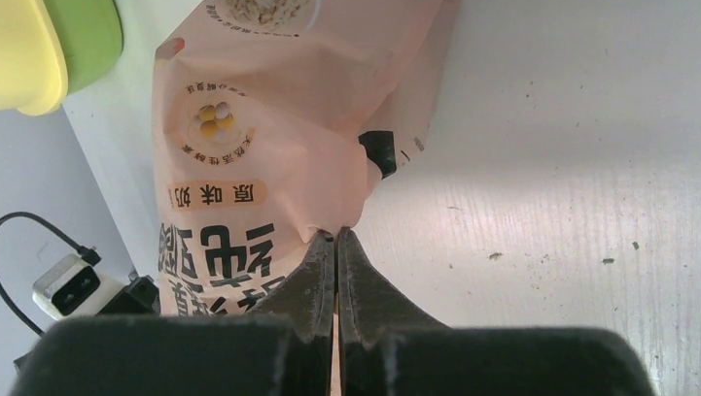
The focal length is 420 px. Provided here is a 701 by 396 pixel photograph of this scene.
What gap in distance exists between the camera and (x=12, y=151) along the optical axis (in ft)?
2.322

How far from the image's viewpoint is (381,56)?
15.6cm

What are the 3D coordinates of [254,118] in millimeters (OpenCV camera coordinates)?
(-31, -26, 136)

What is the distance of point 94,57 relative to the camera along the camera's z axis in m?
0.432

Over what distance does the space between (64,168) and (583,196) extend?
2.823 feet

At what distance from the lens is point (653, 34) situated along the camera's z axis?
16.2 centimetres

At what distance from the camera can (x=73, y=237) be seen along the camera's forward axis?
2.581 ft

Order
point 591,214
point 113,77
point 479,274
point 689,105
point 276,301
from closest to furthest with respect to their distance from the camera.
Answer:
point 276,301, point 689,105, point 591,214, point 479,274, point 113,77

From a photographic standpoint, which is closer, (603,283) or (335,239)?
(335,239)

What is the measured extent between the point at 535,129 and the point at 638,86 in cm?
4.6

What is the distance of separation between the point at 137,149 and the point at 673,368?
0.592 metres

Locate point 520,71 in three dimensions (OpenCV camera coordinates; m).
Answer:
(0.081, -0.061, 0.200)

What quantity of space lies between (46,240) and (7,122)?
0.217 meters

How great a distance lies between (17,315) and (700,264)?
0.922 meters

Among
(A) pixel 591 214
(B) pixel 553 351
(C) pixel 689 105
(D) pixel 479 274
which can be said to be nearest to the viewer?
(B) pixel 553 351

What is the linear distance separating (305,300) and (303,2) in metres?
0.107

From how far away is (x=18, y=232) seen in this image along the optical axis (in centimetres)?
72.4

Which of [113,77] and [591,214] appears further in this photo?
[113,77]

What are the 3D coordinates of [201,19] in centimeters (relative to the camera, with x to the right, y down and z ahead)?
(-4.9, -5.9, 13.6)

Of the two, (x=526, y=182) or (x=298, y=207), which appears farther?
(x=526, y=182)

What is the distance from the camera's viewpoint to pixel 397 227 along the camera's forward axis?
0.976ft

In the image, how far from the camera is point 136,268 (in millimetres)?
806

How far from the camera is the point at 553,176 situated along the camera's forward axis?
0.210m
